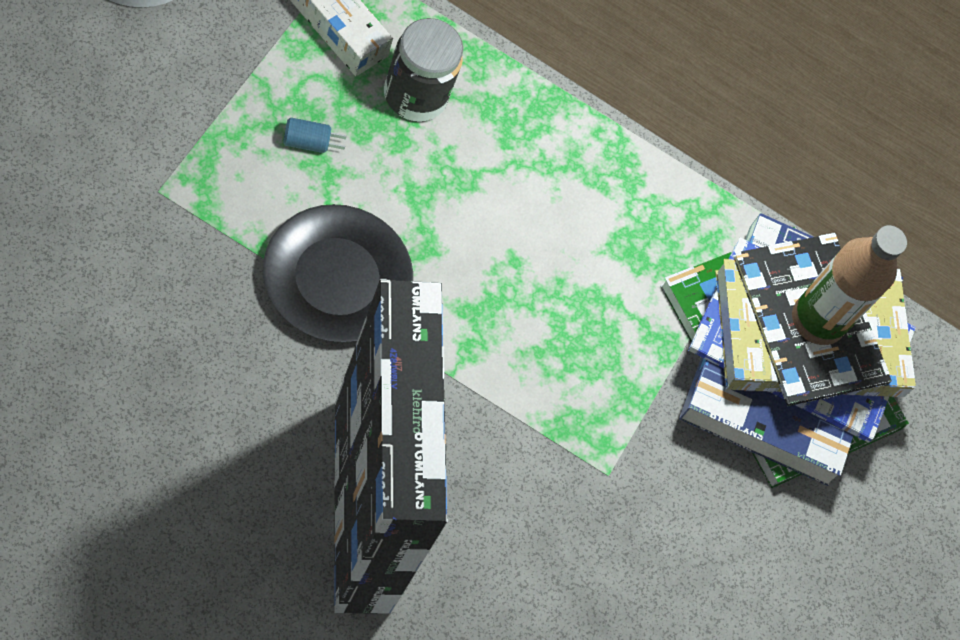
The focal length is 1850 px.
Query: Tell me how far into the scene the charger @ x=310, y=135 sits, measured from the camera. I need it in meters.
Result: about 1.96 meters
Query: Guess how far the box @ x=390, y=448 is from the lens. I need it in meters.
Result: about 1.54 meters
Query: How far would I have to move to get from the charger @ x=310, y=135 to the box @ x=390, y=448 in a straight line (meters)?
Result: about 0.53 meters
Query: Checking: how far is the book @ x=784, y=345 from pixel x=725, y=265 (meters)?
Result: about 0.10 meters
